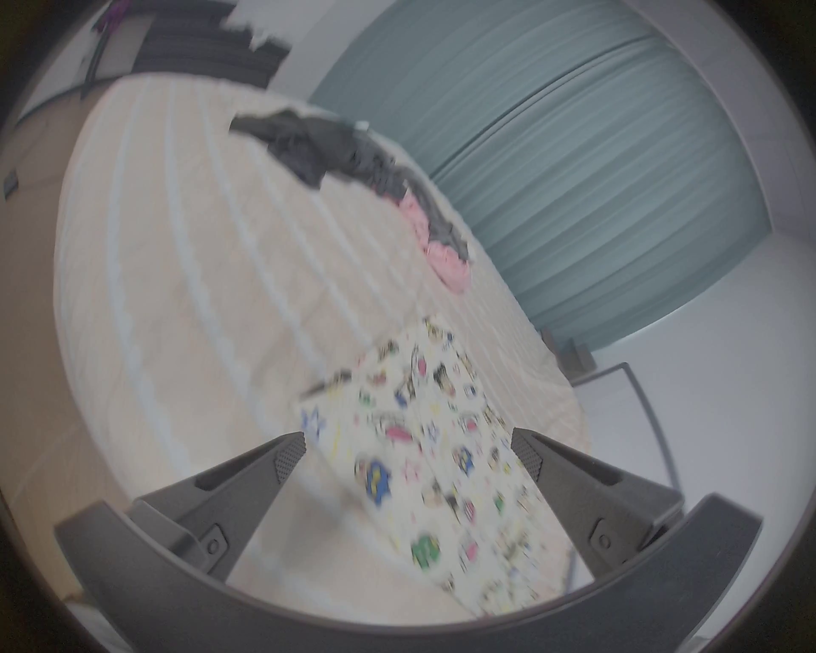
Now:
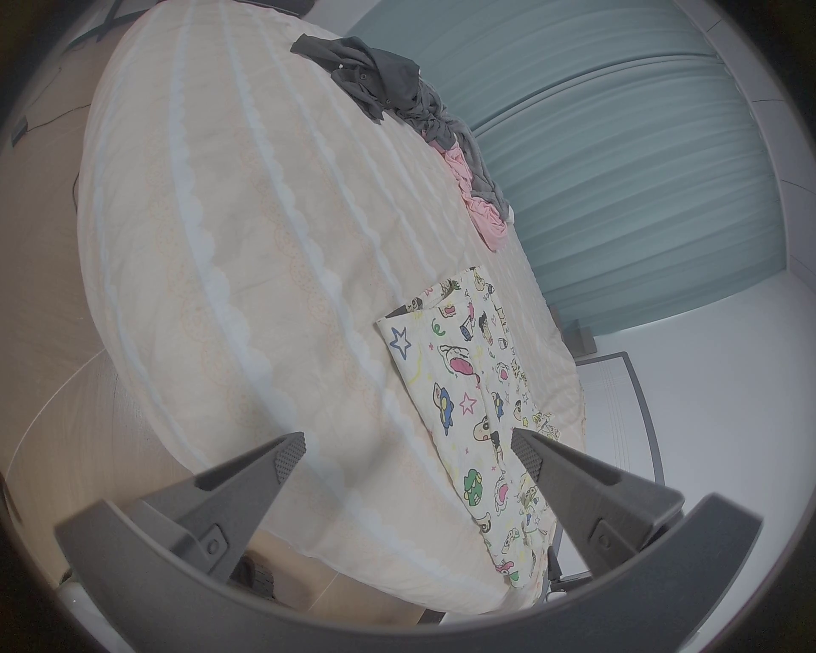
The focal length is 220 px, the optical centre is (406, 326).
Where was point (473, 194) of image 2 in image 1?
[430, 239]
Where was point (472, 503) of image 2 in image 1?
[425, 567]
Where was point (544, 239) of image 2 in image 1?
[527, 264]
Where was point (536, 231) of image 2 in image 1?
[517, 256]
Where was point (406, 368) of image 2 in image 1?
[321, 448]
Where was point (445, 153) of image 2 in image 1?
[399, 202]
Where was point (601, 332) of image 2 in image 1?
[598, 346]
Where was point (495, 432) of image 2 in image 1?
[451, 497]
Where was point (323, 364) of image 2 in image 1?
[234, 449]
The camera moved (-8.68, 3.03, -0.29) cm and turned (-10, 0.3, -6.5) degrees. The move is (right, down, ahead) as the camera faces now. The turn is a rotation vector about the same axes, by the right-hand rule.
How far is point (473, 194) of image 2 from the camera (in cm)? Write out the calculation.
Same point in image 1: (430, 239)
Lens distortion: too large to triangulate
Depth by eye ≈ 51.3 cm
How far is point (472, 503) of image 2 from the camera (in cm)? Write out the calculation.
Same point in image 1: (425, 567)
Lens distortion: too large to triangulate
Depth by eye ≈ 21.5 cm
